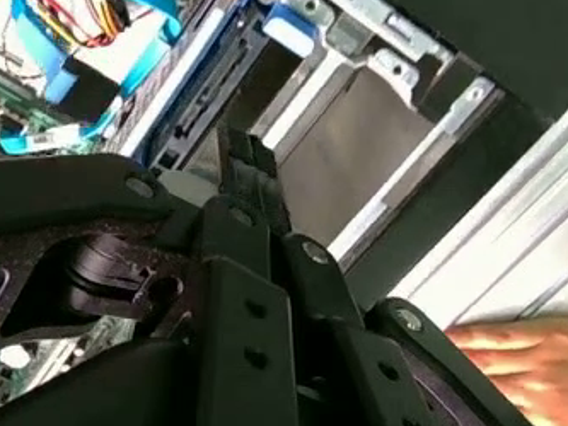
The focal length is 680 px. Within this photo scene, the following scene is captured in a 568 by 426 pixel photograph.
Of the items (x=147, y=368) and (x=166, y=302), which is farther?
(x=166, y=302)

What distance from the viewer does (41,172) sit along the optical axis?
101 mm

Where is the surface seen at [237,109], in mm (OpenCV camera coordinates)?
(-16, -35, 231)

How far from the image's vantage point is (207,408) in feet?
0.23

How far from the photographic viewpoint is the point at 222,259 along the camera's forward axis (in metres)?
0.10

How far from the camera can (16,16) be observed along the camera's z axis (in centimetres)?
17.7

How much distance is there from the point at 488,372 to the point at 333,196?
22.2 centimetres

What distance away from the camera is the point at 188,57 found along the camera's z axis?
22.7 centimetres

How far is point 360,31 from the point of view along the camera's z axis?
0.23 meters

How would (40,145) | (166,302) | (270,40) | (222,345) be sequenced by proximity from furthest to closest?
(40,145)
(270,40)
(166,302)
(222,345)

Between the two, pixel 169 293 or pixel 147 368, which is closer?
pixel 147 368

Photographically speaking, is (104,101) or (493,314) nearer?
(104,101)

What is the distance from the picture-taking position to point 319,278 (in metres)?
0.13

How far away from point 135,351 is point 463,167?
0.543 ft

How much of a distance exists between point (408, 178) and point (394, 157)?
49 millimetres

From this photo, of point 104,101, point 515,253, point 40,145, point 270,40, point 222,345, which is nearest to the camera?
point 222,345

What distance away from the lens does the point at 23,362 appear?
0.43 meters

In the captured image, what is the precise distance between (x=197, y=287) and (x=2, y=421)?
3.8 cm

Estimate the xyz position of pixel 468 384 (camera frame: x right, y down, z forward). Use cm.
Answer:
(3.0, 2.8, 11.6)

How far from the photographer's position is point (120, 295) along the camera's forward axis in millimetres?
111

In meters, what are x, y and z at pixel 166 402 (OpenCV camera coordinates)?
(-0.014, 0.023, 0.080)

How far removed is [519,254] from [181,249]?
1.282 feet
